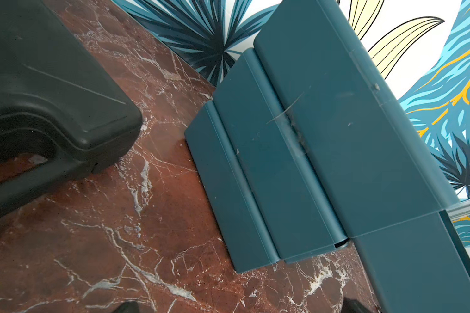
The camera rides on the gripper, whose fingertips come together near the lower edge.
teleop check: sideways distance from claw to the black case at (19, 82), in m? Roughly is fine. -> 0.15 m left.
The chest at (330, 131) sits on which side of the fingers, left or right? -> Right.
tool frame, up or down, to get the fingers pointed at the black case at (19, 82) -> Up.
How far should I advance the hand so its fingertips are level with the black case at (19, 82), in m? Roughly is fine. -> 0.10 m.
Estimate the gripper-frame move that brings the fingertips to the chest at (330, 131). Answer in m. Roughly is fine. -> 0.08 m right, then 0.05 m up, then 0.12 m forward.
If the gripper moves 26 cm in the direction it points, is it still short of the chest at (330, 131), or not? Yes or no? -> No.
